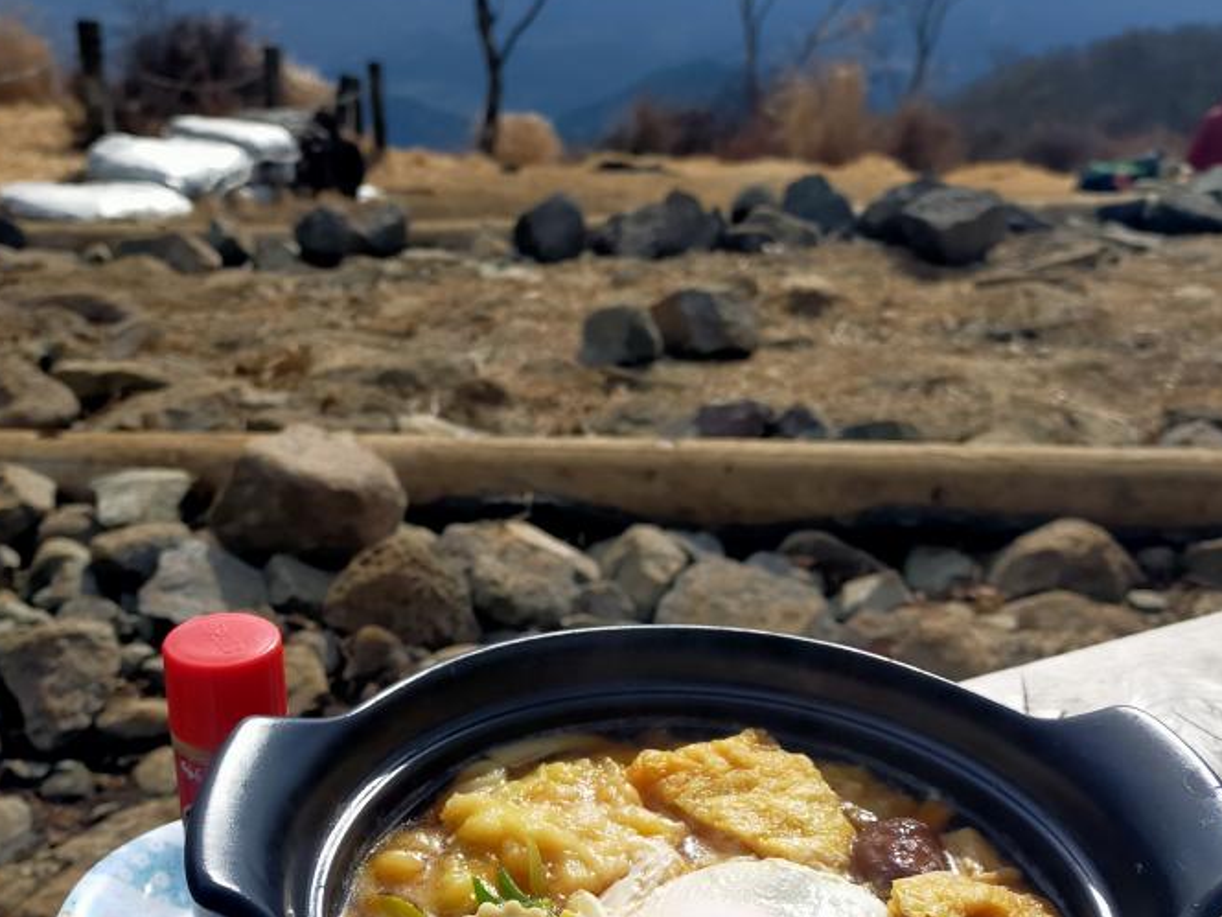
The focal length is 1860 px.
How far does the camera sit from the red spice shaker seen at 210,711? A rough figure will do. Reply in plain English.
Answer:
Looks like 463 millimetres.
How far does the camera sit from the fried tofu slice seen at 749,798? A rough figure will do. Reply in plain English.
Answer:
Looks like 411 millimetres.
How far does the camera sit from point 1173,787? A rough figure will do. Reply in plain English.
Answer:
Looks like 363 millimetres.
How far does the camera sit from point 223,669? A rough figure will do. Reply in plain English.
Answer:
Looks like 459 millimetres.
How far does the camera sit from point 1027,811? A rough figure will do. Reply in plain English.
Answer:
Looks like 390 millimetres.
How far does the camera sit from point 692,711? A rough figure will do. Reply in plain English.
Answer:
Looks like 433 millimetres.
